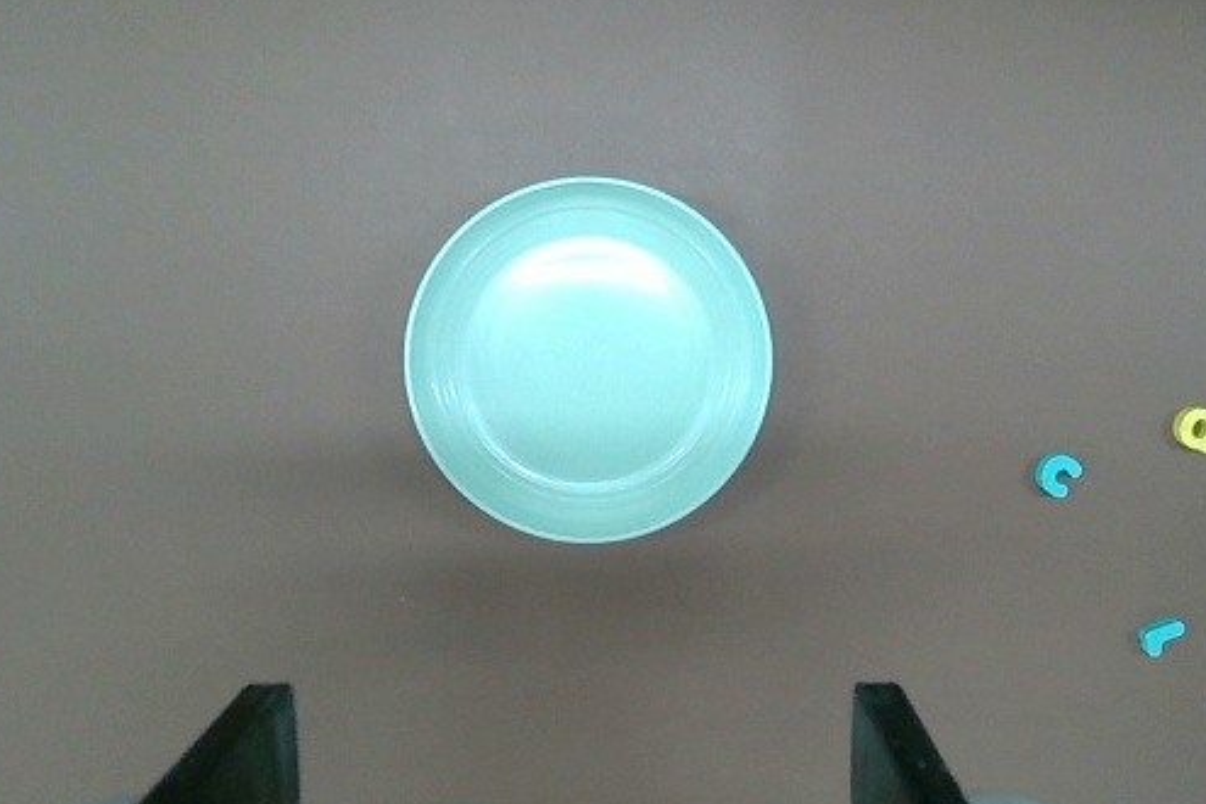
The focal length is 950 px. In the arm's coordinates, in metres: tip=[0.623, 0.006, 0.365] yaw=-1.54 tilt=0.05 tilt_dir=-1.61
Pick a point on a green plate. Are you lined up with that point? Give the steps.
Green plate: pixel (588, 361)
Spot straight below the gripper: (586, 399)
Gap right in the image: about 0.002 m
Gap up in the image: about 0.021 m
Image right, in the arm's axes = (cos(yaw), sin(yaw)) = (cos(-1.54), sin(-1.54)) = (0.031, -1.000)
Image up, in the arm's axes = (-sin(yaw), cos(yaw)) = (1.000, 0.031)
Move = gap right * image right + gap up * image up = 0.002 * (0.031, -1.000) + 0.021 * (1.000, 0.031) = (0.021, -0.001) m
Goal = tip + move = (0.623, 0.006) + (0.021, -0.001) = (0.644, 0.005) m
Length of the move = sqrt(0.021^2 + (-0.001)^2) = 0.021 m
Lined up (within 0.02 m)? 0.021 >= 0.02, so no
